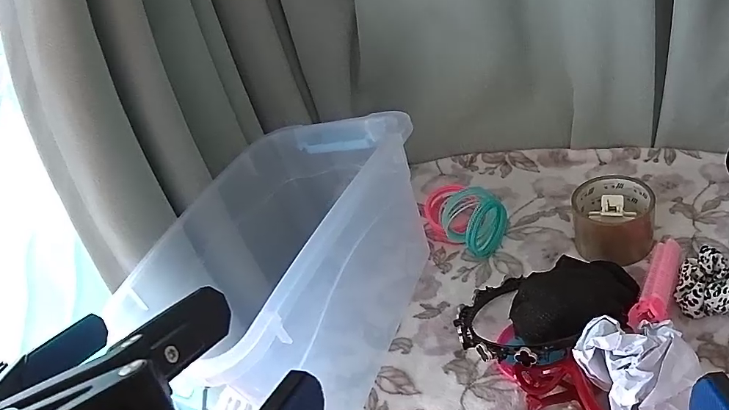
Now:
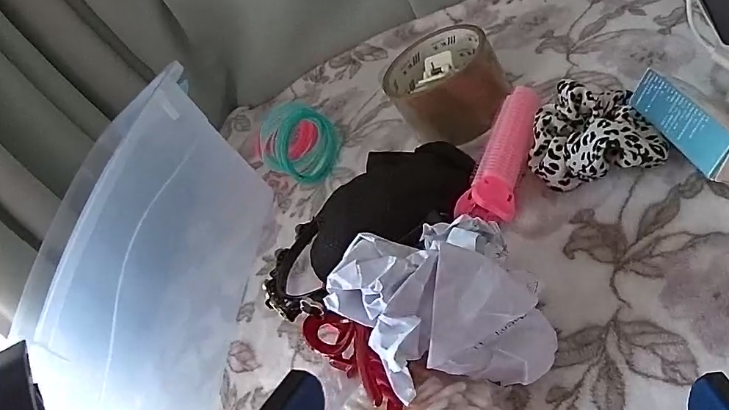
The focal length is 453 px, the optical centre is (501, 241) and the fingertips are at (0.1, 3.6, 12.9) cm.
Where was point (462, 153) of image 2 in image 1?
[627, 274]
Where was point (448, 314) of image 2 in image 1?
[666, 375]
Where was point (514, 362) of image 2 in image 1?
out of view
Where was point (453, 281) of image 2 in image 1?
[673, 357]
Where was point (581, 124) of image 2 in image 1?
[714, 277]
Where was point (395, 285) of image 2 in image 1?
[646, 352]
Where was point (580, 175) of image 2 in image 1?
[709, 311]
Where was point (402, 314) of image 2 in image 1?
[646, 370]
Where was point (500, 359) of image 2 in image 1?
out of view
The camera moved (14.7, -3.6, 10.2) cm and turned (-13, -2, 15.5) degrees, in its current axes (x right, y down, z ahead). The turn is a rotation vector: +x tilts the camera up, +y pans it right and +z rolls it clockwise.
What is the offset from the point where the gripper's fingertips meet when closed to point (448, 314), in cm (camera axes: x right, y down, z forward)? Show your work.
Match in image 1: (666, 375)
Lens distortion: too large to triangulate
Depth ≈ 17.2 cm
Right of the camera = (x - centre x) · depth / focal length = (448 - 501) · 17.2 / 453 = -2.0 cm
Down from the camera = (y - centre y) · depth / focal length = (314 - 241) · 17.2 / 453 = 2.8 cm
Offset = (right, down, depth) - fingertips = (-2.0, 2.8, 17.2) - (0.1, 3.6, 12.9) = (-2.1, -0.8, 4.3) cm
Between the fingers? no
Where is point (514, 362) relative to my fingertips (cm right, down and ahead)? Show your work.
Match in image 1: out of view, so can't triangulate
Depth ≈ 19.6 cm
Right of the camera ≈ 0.6 cm
Down from the camera ≈ 5.4 cm
Offset = (right, down, depth) - fingertips = (0.6, 5.4, 19.6) - (0.1, 3.6, 12.9) = (0.5, 1.8, 6.7) cm
Between the fingers? no
